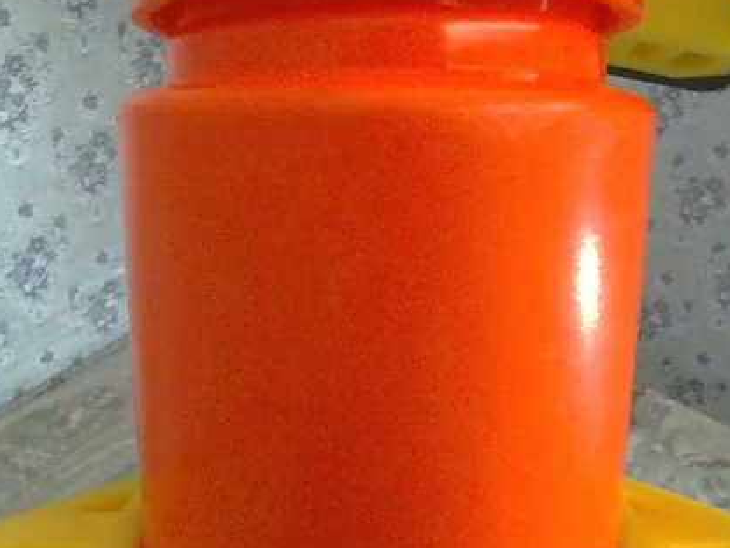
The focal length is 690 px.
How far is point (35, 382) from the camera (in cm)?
53.5
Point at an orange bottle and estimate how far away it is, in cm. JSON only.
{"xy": [388, 167], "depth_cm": 4.8}
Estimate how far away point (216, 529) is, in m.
0.058
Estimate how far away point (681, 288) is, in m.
0.640
